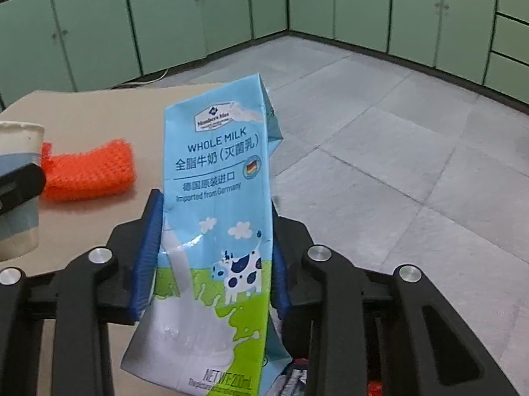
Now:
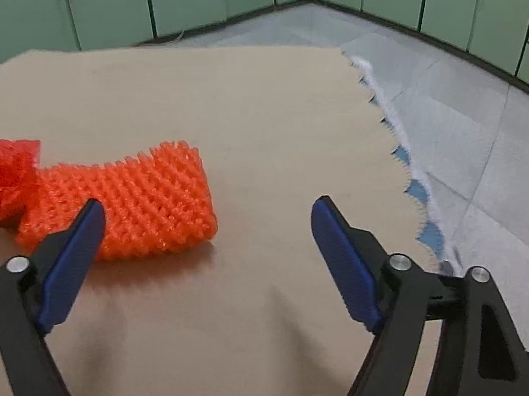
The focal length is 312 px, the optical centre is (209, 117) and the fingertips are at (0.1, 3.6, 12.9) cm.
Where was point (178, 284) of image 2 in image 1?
[106, 207]
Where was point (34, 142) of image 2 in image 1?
[48, 143]
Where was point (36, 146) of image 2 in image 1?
[49, 145]
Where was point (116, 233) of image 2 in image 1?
[83, 180]
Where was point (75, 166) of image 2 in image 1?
[70, 155]
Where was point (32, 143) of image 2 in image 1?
[47, 144]
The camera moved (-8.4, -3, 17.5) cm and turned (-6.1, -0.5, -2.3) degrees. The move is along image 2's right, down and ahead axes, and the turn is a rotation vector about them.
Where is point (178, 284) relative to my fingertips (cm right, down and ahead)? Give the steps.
In image 1: (106, 207)
Lens distortion: large, but it mostly cancels out here
With the camera's turn undone = (106, 207) rotated by (6.1, 0.5, 2.3) degrees = (109, 168)
Parallax in y = 168 - 284 = -116 px
Pixels from centre = 168 - 117 = 51 px
Depth = (focal length * move down - pixels from centre * move ahead) / parallax = (312 * (-3) - 51 * 17.5) / (-116) = (-936 - 892.5) / (-116) = -1828.5 / (-116) = 15.8 cm
Right of the camera ~ -1.8 cm
Down from the camera ~ 9.5 cm
Offset = (right, down, depth) - fingertips = (-1.8, 9.5, 15.8) - (0.1, 3.6, 12.9) = (-1.9, 5.9, 2.9) cm
Is that point where the fingertips would close? no
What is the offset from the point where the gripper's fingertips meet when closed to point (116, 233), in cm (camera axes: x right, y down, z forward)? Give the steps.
In image 1: (83, 180)
Lens distortion: large, but it mostly cancels out here
With the camera's turn undone = (83, 180) rotated by (6.1, 0.5, 2.3) degrees = (86, 141)
Parallax in y = 141 - 233 = -92 px
Pixels from centre = 141 - 117 = 24 px
Depth = (focal length * move down - pixels from centre * move ahead) / parallax = (312 * (-3) - 24 * 17.5) / (-92) = (-936 - 420) / (-92) = -1356 / (-92) = 14.7 cm
Right of the camera ~ -4.8 cm
Down from the camera ~ 6.0 cm
Offset = (right, down, depth) - fingertips = (-4.8, 6.0, 14.7) - (0.1, 3.6, 12.9) = (-4.9, 2.4, 1.8) cm
Is that point where the fingertips would close? no
